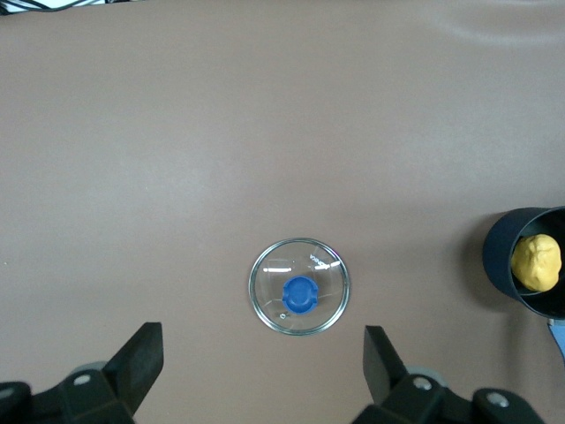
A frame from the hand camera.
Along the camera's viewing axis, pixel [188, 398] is 61 cm out.
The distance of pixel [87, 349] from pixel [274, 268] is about 37 cm.
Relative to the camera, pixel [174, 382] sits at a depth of 61 cm.
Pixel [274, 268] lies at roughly 60 cm from the camera.
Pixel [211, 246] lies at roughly 60 cm from the camera.
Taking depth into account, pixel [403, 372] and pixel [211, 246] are 51 cm apart.
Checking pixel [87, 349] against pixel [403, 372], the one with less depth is pixel [403, 372].
